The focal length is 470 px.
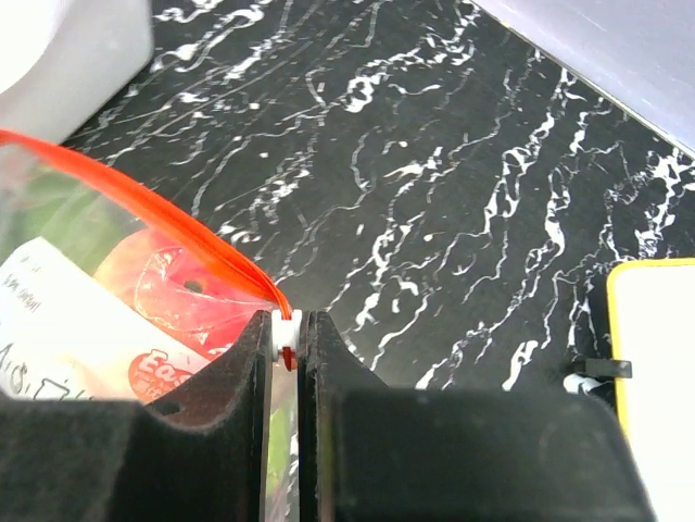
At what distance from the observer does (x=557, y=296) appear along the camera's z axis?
41.5cm

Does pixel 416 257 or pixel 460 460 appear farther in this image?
pixel 416 257

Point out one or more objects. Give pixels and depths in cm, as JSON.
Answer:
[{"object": "zipper", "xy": [140, 208], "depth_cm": 17.9}]

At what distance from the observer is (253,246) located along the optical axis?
368 mm

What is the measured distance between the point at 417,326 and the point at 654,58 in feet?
1.172

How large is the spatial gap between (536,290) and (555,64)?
250mm

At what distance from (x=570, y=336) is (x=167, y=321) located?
35.5 cm

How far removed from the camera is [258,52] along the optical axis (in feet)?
1.395

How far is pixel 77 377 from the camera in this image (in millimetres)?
150

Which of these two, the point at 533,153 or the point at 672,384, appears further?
the point at 533,153

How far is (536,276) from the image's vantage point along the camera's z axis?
0.417 m

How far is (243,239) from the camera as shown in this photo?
367mm

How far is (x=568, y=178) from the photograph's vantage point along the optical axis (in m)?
0.457

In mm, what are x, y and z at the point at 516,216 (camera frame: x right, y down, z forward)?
(150, -39, 431)

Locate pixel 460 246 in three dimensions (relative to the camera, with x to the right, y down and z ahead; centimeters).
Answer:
(9.6, -1.2, 40.9)

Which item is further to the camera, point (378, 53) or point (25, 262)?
point (378, 53)

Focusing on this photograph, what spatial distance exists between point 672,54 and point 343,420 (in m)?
0.563

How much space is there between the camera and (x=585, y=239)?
1.443ft
